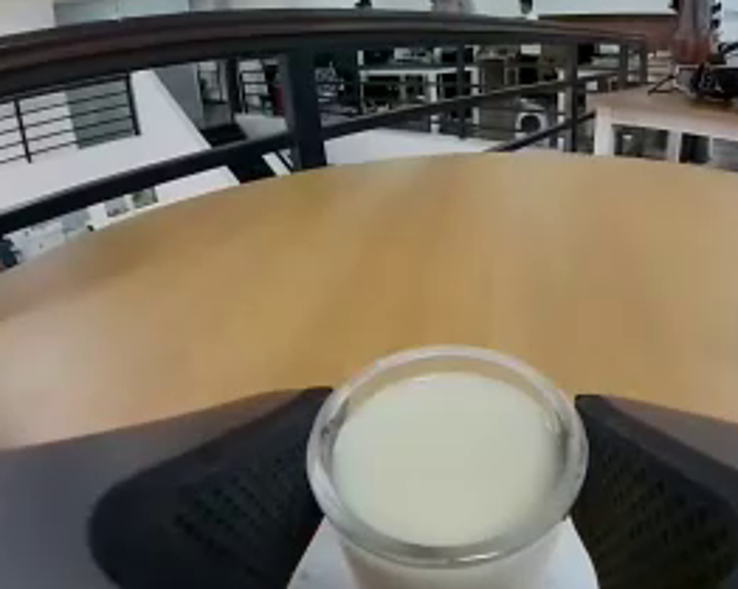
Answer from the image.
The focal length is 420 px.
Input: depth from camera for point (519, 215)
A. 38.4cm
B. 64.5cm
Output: A
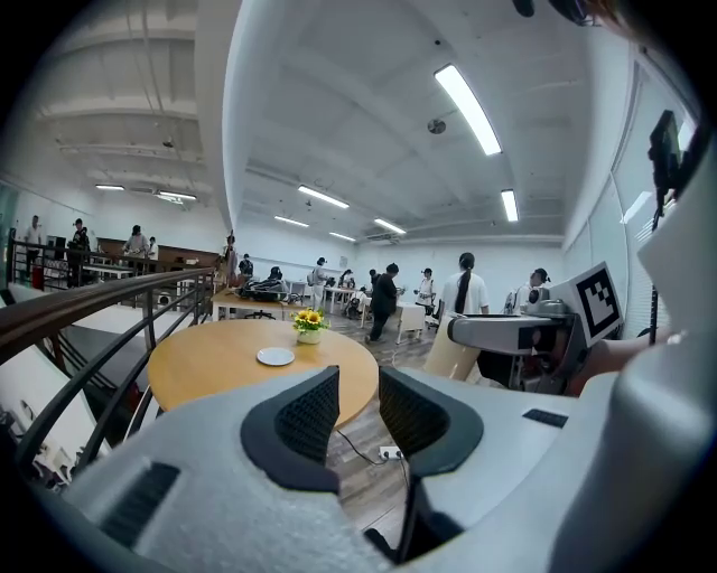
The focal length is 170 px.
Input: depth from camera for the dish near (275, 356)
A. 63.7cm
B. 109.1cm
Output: A
